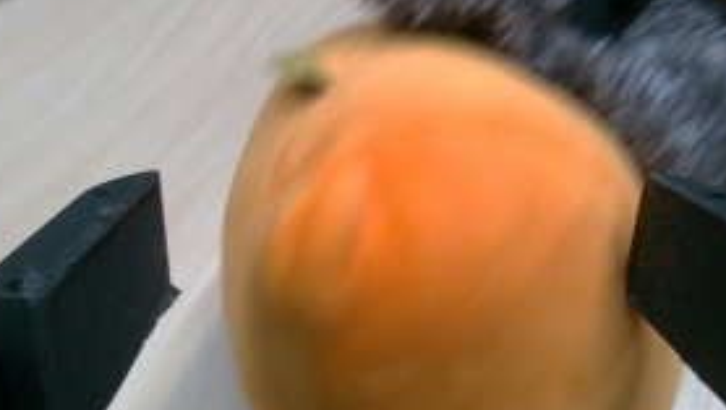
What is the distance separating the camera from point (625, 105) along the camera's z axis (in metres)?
0.132

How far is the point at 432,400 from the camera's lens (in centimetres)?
9.7

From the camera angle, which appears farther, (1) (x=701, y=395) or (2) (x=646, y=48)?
(1) (x=701, y=395)

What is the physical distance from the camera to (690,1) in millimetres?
138

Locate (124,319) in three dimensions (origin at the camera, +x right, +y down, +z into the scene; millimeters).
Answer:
(-35, 17, 84)

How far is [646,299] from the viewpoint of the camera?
0.295 ft

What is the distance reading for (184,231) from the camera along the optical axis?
23.3 centimetres

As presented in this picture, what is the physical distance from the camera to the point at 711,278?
0.076m

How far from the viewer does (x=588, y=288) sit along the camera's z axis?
0.089m

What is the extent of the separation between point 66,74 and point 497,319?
299 mm

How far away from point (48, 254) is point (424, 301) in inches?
2.14

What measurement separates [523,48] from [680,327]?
0.071m

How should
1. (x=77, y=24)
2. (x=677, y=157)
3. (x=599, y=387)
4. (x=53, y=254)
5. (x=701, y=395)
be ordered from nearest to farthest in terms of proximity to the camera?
(x=53, y=254)
(x=599, y=387)
(x=677, y=157)
(x=701, y=395)
(x=77, y=24)

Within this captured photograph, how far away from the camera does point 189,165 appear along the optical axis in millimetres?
258

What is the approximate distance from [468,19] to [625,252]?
60 millimetres

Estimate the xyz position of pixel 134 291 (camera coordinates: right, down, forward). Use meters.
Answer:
(-0.035, 0.013, 0.087)

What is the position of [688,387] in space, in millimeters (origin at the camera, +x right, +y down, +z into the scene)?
(102, 57, 184)

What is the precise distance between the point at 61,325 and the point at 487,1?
102mm

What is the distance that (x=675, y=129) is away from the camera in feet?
0.428

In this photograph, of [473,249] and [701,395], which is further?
[701,395]

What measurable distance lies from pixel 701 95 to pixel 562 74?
0.031 m

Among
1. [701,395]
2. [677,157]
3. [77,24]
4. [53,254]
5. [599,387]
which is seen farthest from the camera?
[77,24]

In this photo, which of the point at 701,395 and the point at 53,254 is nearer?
the point at 53,254
